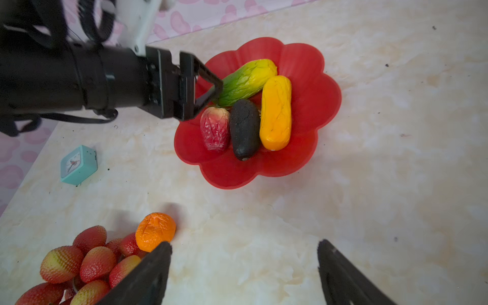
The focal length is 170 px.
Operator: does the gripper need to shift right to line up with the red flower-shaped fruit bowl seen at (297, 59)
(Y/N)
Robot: Y
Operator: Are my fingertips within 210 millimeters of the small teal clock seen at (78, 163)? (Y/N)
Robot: N
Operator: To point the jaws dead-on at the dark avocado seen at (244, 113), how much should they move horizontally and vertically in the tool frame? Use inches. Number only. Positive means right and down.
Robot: [0.3, -0.8]
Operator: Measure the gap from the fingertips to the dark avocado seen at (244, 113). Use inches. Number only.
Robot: 7.5
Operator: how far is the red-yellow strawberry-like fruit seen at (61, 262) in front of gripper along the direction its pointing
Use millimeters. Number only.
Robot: 65
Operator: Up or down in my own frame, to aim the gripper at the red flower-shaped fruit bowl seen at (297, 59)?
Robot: up
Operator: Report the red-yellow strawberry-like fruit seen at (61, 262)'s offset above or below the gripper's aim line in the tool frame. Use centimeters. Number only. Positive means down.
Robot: 11.1
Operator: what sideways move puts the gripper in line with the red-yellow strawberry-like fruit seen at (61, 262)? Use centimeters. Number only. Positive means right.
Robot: -21.1
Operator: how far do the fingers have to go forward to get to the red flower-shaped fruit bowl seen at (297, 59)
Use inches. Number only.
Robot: 9.6
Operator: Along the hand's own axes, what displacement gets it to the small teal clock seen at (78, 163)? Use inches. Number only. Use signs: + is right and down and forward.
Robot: [-13.3, 3.6, 9.9]
